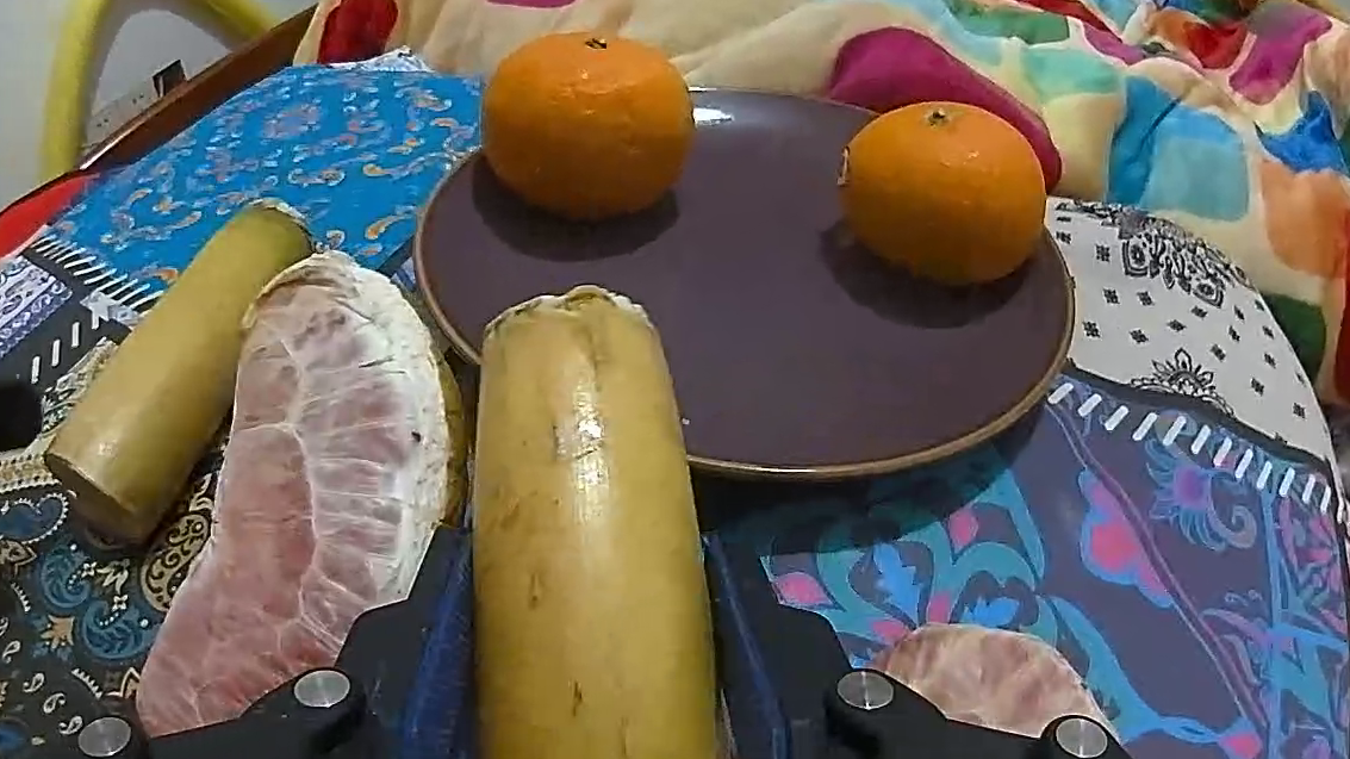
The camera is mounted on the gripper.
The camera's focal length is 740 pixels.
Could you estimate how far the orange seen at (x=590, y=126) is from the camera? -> About 20.2 cm from the camera.
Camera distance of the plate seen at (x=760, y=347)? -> About 19.2 cm from the camera.
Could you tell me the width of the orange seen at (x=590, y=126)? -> It measures about 6.3 cm.
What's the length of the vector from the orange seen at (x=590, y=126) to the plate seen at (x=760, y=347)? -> I get 7.8 cm.
